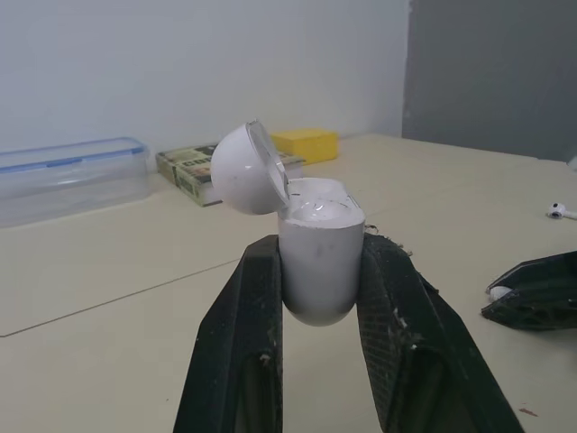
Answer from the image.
Prompt: Work out how far the lid at column 244, row 169 is from the surface at column 399, row 301. In millimeters, please.
Response: about 40mm

Prompt: The surface at column 383, row 99 further away than the surface at column 87, row 187?
Response: yes

Prompt: How far does the lid at column 244, row 169 lie from the point of view of this shot (millimeters)?
Response: about 73mm

Prompt: Along the viewing direction, how far away is the surface at column 14, row 363 (millimeters)?
Response: about 213mm

Prompt: What is the distance between the camera and the surface at column 505, row 304 (millimeters)?
Response: about 217mm

Prompt: What is the distance between the surface at column 505, row 304 and the surface at column 87, row 187, measured point to point (millimeters)?
Response: about 465mm

Prompt: The surface at column 383, row 99 from the surface at column 138, row 298, distance (millimeters)?
Response: about 784mm

Prompt: Could you estimate how far the surface at column 138, row 298 is from the camera (millimeters)?
Response: about 272mm

